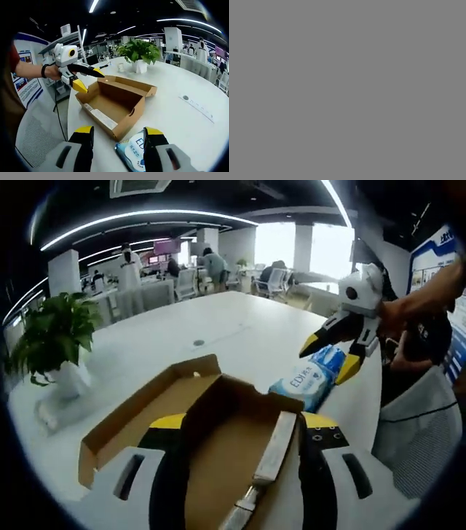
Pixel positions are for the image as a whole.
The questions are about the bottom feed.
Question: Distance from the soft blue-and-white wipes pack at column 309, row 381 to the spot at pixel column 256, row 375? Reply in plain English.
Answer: I'd say 14.8 cm.

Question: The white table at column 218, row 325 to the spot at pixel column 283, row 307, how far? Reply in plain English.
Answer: 47.4 cm or so.

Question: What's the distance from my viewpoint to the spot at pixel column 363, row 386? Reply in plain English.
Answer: It's roughly 34.4 cm from the lens.

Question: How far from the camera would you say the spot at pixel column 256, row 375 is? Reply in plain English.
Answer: Estimated at 39.8 cm.

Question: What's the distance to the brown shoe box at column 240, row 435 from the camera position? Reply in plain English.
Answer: 25.1 cm, roughly.

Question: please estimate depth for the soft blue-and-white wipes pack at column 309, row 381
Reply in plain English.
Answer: 28.8 cm from the camera.

